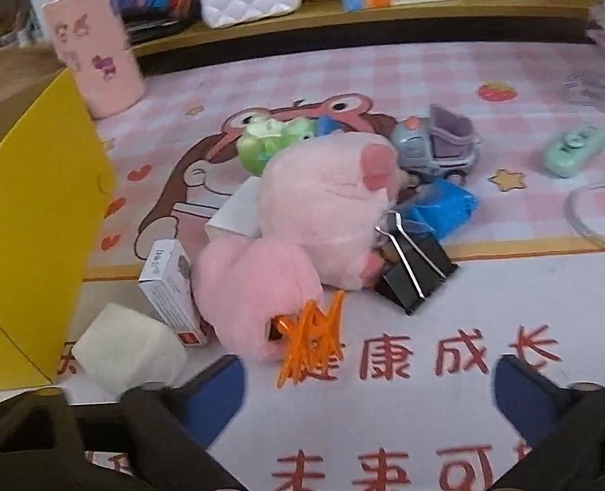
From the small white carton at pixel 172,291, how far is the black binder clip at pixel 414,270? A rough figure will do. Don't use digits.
one hundred twenty-six millimetres
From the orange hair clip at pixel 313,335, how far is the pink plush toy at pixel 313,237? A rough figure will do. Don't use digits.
fifty-one millimetres
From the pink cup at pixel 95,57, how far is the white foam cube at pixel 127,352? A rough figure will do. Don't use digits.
four hundred four millimetres
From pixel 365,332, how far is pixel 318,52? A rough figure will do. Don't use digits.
four hundred six millimetres
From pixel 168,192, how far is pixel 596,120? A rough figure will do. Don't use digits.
three hundred sixty-eight millimetres
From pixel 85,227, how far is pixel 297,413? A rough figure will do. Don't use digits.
two hundred twenty-four millimetres
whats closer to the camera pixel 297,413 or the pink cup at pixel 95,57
pixel 297,413
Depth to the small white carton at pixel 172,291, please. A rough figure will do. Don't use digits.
two hundred thirty-four millimetres
